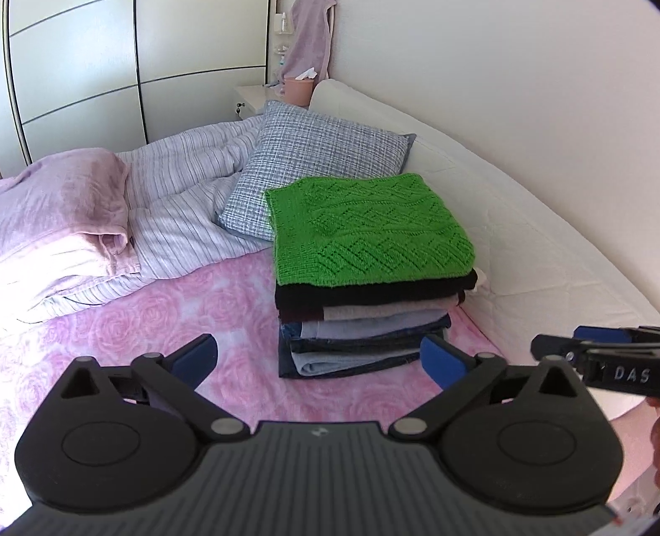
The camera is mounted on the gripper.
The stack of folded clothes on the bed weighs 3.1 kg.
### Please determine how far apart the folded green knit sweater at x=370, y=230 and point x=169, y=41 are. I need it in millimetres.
1934

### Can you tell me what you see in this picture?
A stack of folded clothes topped with a green knit sits on a bed with a pink rose-patterned cover, next to a checked pillow and a striped duvet, with a black gripper in the foreground.

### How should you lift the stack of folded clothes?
Support it from underneath, keeping it level.

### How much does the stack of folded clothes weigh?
It weighs 3.1 kg.

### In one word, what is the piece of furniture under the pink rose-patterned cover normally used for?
Sleeping

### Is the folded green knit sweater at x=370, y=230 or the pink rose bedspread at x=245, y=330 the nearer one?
folded green knit sweater

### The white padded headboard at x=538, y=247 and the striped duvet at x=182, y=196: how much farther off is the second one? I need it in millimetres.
226

